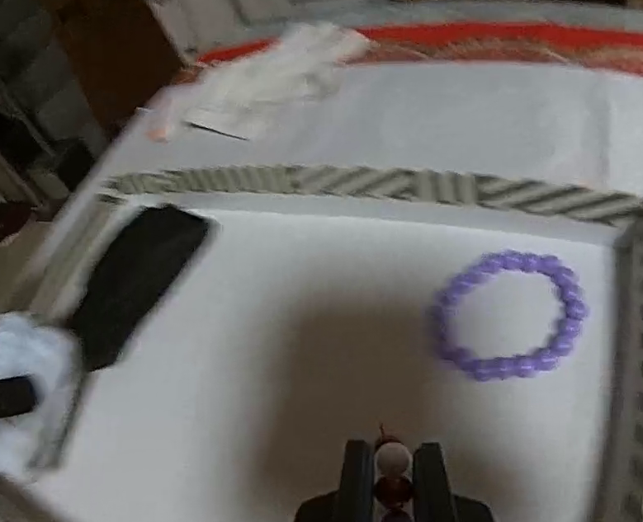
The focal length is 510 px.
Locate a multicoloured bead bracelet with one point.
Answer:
[392, 493]

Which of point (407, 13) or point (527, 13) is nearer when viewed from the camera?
point (527, 13)

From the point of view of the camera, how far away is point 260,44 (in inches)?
19.04

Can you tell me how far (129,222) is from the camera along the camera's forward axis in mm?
295

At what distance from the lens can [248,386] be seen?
232 mm

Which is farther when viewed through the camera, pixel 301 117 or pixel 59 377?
pixel 301 117

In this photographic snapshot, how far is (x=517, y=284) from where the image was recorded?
0.218 meters

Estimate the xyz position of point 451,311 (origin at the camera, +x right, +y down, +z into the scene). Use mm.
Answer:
(57, 22, 219)

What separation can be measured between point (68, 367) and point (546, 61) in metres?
0.374

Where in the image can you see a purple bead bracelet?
[510,315]

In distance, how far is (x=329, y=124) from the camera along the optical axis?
1.140 ft

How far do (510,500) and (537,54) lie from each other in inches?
12.60

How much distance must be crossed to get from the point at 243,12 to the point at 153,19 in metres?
0.191

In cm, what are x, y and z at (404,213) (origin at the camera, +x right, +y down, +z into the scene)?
(4.2, -2.4, 25.7)

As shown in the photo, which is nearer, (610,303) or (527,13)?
(610,303)

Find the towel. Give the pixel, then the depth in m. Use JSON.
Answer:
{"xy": [11, 356], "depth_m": 0.235}

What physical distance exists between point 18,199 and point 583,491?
8.681 ft

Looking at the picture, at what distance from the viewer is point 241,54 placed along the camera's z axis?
0.483 m

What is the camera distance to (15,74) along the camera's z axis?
2.105 meters

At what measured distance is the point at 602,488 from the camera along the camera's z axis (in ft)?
0.492
